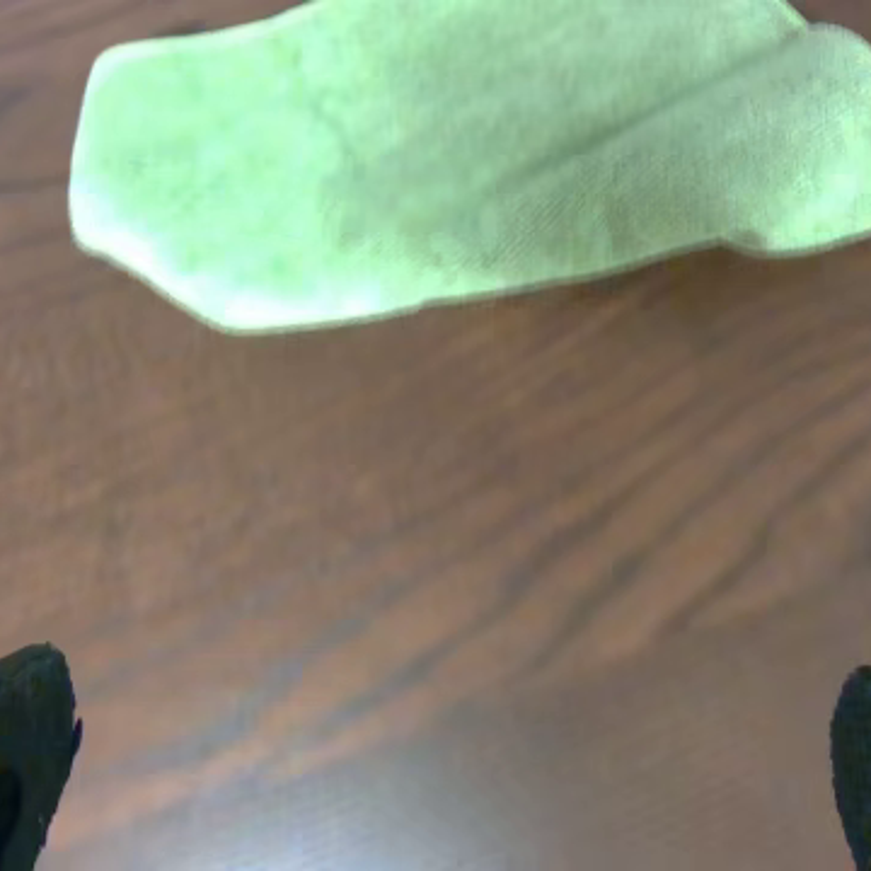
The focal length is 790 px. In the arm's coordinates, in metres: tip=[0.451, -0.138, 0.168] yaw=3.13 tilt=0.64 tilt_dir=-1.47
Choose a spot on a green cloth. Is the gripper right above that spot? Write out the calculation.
Green cloth: at (364, 158)
Spot straight below the gripper: (493, 639)
Error right in the image: about -0.047 m
Error up in the image: about 0.175 m
Image right, in the arm's axes = (cos(yaw), sin(yaw)) = (cos(3.13), sin(3.13)) = (-1.000, 0.012)
Image up, in the arm's axes = (-sin(yaw), cos(yaw)) = (-0.012, -1.000)
Move = error right * image right + error up * image up = -0.047 * (-1.000, 0.012) + 0.175 * (-0.012, -1.000) = (0.045, -0.176) m
Goal = tip + move = (0.451, -0.138) + (0.045, -0.176) = (0.496, -0.314) m
Distance to move = sqrt(0.045^2 + (-0.176)^2) = 0.182 m
Lined up (within 0.02 m)? 0.182 >= 0.02, so no
